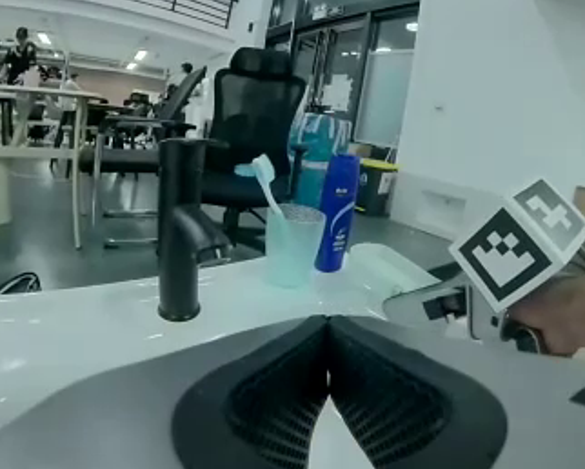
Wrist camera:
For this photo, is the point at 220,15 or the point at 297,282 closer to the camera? point at 297,282
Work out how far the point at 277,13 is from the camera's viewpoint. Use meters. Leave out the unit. 4.33
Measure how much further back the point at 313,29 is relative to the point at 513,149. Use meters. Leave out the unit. 1.80
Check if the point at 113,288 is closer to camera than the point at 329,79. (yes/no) Yes.
